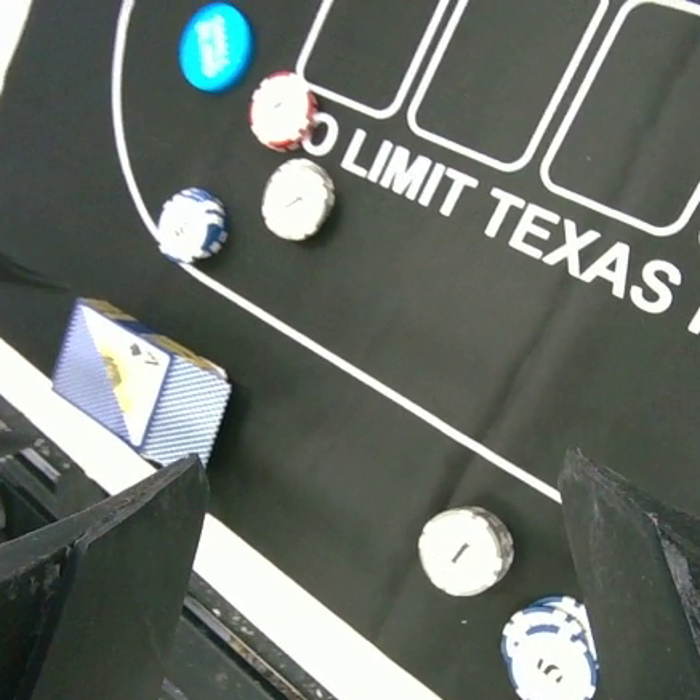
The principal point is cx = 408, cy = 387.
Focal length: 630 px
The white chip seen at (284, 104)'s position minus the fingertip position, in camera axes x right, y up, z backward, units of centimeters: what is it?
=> (-6.2, 17.6, -19.7)
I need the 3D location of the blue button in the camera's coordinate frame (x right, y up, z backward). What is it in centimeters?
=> (-11.4, 20.3, -37.2)
